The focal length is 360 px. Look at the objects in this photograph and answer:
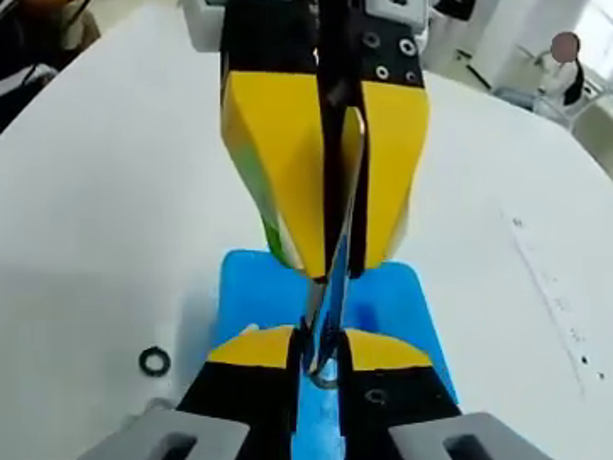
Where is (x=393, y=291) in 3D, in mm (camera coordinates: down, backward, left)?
(42, -231, -57)

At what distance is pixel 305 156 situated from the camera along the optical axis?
0.077 metres

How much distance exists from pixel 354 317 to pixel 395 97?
0.192 metres

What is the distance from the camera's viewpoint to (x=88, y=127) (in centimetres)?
29.8

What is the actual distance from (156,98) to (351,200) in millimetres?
361

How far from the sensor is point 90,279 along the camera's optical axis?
20.8 centimetres

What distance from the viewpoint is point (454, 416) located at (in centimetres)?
6.4

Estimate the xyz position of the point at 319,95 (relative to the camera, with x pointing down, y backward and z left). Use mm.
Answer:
(-31, -79, -3)

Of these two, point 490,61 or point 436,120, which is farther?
point 490,61

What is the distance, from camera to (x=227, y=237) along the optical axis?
270 millimetres

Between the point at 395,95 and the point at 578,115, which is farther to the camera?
the point at 578,115

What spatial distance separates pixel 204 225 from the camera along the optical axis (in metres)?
0.270

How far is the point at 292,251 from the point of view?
80 millimetres

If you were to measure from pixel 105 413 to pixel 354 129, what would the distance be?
0.640ft

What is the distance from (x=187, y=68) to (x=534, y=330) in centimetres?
51.4

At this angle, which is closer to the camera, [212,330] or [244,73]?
[244,73]

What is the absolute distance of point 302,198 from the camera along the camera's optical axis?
78 millimetres

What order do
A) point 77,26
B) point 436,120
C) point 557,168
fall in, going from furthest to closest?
point 77,26
point 557,168
point 436,120

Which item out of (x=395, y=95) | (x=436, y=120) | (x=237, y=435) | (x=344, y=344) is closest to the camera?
(x=237, y=435)

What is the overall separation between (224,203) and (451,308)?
0.689 feet

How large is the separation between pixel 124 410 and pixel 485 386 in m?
0.246

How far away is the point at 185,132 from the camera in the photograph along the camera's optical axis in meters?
0.338

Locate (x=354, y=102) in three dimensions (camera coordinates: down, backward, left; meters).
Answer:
(-0.032, -0.085, -0.012)
